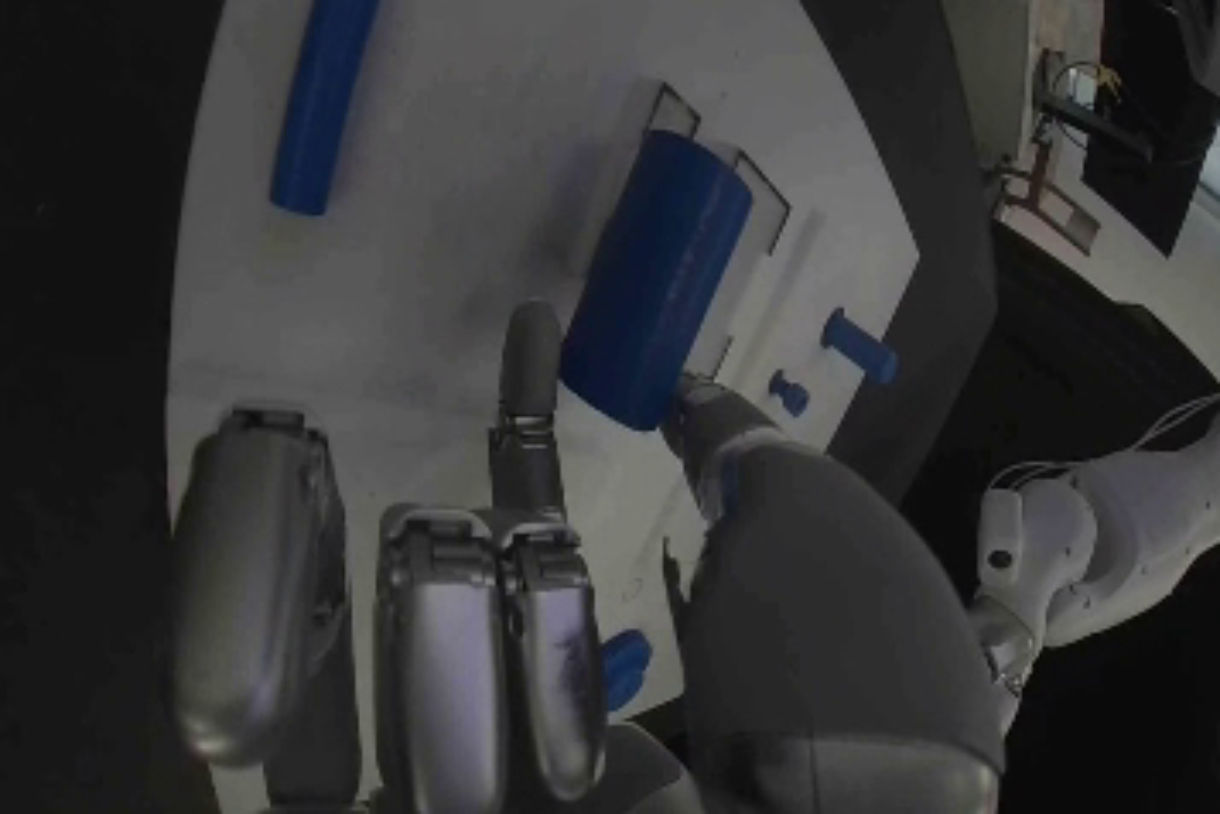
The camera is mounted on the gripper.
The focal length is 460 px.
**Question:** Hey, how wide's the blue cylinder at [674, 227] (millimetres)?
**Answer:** Around 31 mm, I'd say.

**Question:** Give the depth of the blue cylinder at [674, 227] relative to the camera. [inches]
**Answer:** 4.2 in from the camera.

